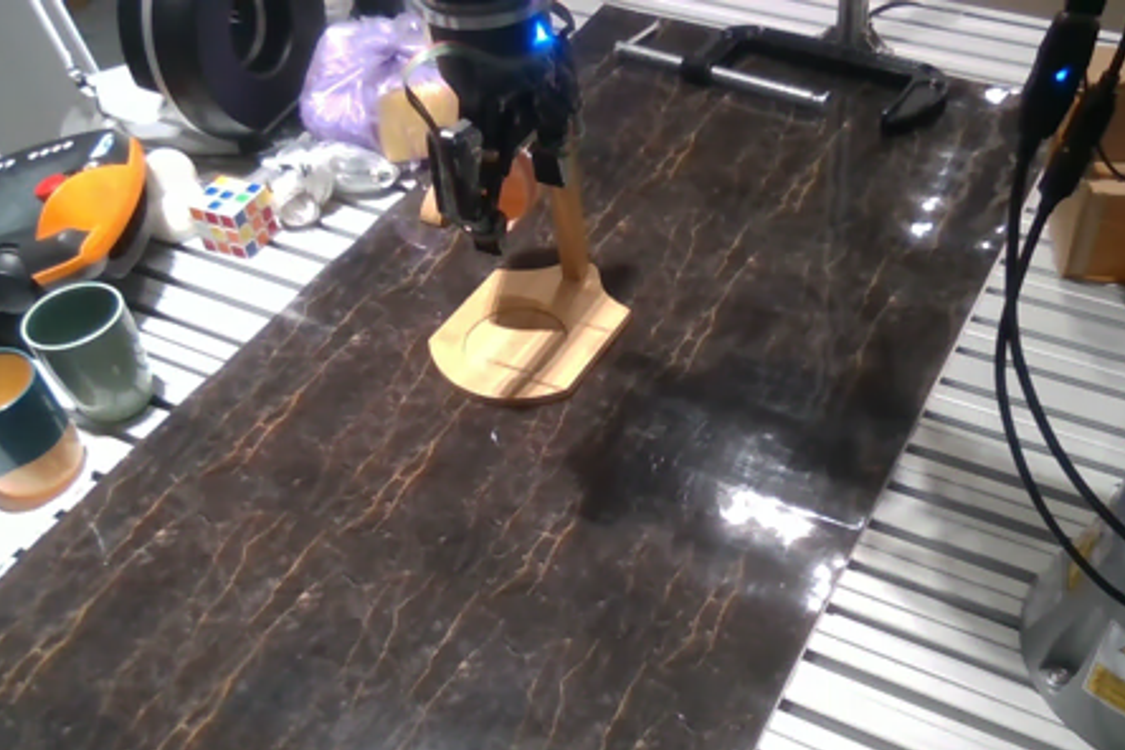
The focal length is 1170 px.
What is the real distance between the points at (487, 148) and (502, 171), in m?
0.02
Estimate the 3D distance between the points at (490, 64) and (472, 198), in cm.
8.5
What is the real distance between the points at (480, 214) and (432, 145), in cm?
6.1
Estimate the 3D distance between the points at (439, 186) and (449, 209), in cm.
1.6
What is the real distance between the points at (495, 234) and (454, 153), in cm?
8.0
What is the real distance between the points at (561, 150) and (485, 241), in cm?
9.8
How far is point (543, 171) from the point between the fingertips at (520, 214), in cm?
4.4
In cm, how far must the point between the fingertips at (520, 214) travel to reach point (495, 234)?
5.0
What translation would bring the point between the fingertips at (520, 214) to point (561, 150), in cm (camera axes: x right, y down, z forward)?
2.9, -4.5, 0.0
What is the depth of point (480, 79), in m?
0.72
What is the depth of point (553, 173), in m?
0.85
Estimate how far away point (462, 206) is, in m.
0.75
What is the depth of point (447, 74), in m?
0.73
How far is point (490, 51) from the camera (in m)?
0.70
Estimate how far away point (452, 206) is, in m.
0.76
